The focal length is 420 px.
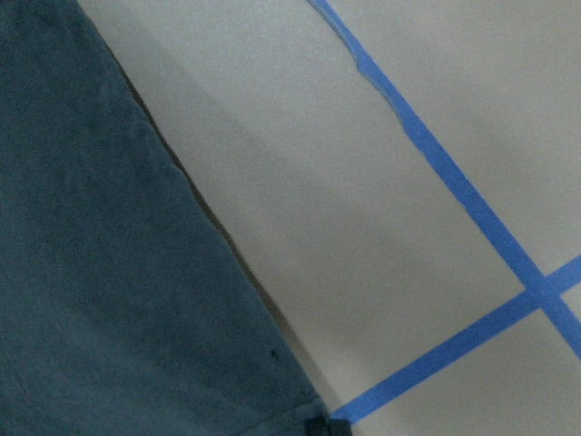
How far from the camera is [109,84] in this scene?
0.24 meters

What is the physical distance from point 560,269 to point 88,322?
24.0 centimetres

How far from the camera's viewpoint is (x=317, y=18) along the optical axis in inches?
9.14

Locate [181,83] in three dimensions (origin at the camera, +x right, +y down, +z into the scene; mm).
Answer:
(-65, -79, 248)

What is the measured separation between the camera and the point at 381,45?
223 millimetres

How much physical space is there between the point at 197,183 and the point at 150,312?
75 mm

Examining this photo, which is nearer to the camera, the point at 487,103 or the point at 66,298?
the point at 487,103

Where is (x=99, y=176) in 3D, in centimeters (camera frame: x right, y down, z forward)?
(-10.8, -2.3, 23.7)

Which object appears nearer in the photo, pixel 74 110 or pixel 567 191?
pixel 567 191

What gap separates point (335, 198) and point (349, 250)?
2.8 cm

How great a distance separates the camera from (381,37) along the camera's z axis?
0.22 m

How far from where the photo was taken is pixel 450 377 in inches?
8.04

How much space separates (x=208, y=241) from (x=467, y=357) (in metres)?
0.14

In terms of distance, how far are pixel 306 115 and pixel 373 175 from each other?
50mm

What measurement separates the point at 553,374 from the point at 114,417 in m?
0.22

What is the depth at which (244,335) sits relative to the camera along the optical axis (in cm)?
20.1

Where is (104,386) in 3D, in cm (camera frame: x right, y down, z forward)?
(-9.7, 8.9, 21.9)

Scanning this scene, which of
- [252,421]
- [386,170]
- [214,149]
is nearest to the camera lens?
[252,421]

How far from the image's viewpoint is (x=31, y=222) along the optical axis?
241mm

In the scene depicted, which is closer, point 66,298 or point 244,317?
point 244,317

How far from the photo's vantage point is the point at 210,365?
0.668ft

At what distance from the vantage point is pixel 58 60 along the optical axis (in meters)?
0.25

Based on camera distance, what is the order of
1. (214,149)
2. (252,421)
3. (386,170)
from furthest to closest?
(214,149)
(386,170)
(252,421)
